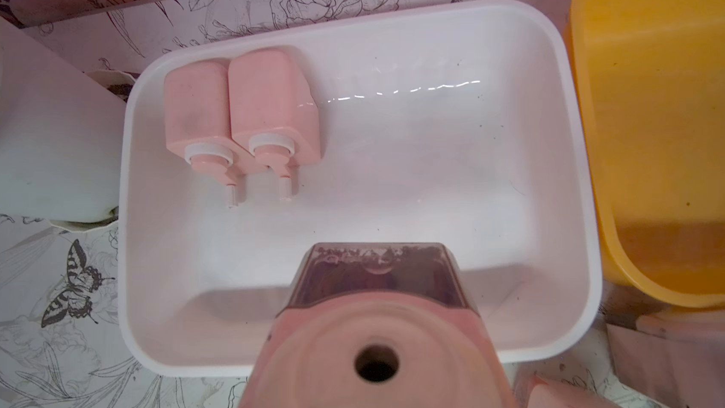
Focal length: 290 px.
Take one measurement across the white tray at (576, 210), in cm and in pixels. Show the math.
Real size: about 34.8 cm
Edge pixels: (120, 220), (589, 175)
Apparent size = sqrt((589 - 120)^2 + (220 - 175)^2) = 471 px
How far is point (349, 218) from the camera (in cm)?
27.4
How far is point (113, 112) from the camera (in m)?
0.272
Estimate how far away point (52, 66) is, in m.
0.227
